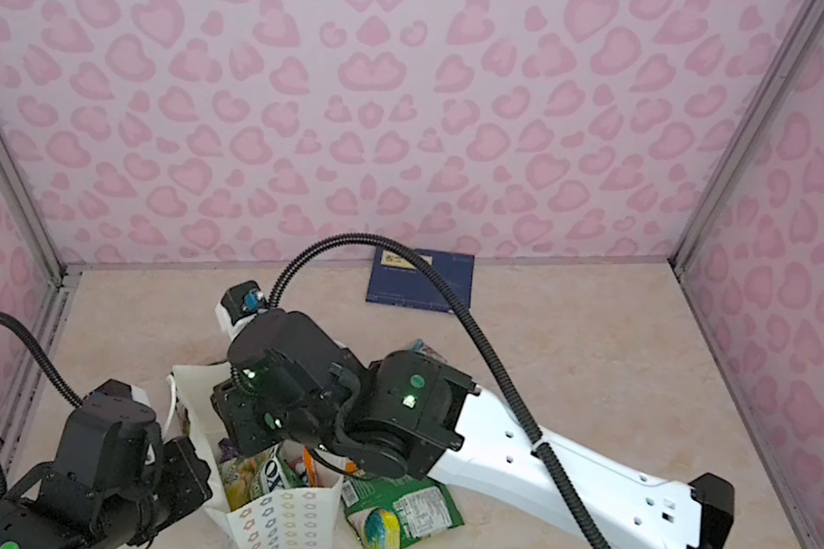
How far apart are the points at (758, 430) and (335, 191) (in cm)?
79.8
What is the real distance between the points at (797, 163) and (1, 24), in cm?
116.2
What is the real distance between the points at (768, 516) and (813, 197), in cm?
46.2
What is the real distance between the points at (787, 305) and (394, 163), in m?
0.65
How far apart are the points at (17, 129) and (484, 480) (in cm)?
93.4
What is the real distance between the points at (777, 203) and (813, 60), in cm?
20.6
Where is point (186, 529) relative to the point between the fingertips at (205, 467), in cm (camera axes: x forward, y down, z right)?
-6.8, 4.4, -0.5
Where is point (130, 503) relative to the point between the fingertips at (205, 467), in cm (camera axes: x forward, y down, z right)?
-16.5, -0.7, -3.0
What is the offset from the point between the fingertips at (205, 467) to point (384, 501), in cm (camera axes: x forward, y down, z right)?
19.7, 9.0, 20.7
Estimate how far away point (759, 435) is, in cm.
105.4
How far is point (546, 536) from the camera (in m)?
0.91
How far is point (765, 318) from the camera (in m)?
1.06
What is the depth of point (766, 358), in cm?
105.6
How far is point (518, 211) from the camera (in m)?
1.18
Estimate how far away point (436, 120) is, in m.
1.04
